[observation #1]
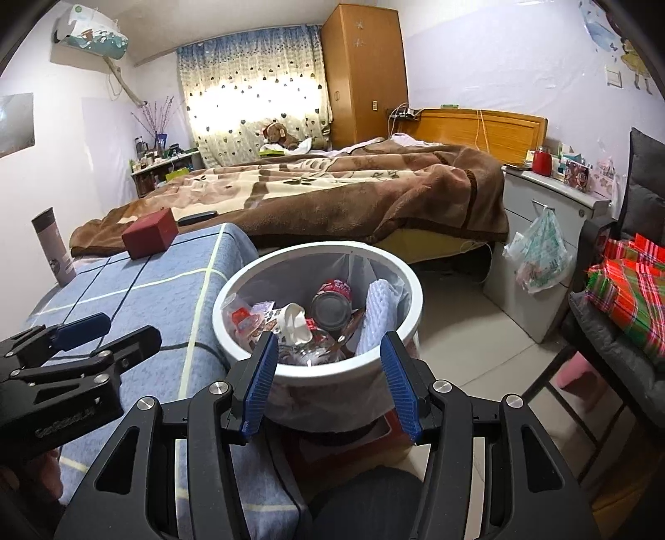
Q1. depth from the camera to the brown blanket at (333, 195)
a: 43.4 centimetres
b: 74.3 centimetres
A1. b: 74.3 centimetres

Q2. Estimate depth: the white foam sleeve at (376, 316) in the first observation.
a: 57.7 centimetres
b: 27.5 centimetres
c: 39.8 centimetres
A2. b: 27.5 centimetres

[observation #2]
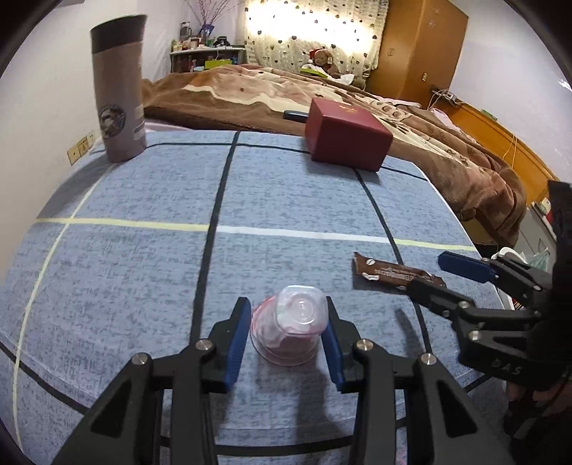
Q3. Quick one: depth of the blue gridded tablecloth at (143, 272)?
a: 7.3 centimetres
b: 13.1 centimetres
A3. b: 13.1 centimetres

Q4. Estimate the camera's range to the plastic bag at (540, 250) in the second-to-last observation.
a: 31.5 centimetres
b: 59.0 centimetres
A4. b: 59.0 centimetres

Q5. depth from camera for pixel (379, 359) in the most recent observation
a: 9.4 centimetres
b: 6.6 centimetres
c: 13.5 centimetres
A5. b: 6.6 centimetres

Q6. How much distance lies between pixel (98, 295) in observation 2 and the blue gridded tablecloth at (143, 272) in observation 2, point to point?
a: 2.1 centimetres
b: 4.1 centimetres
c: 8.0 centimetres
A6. b: 4.1 centimetres

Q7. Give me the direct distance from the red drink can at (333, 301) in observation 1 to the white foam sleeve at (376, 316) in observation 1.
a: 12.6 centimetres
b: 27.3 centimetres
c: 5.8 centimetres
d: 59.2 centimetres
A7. c: 5.8 centimetres

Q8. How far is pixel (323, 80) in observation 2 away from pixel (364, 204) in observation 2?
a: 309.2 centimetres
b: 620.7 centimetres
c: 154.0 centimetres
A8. c: 154.0 centimetres

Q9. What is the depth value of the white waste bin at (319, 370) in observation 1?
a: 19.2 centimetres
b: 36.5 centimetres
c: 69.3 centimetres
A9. a: 19.2 centimetres

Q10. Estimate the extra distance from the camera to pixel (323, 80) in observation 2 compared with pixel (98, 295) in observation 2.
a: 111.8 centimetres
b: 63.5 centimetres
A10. a: 111.8 centimetres

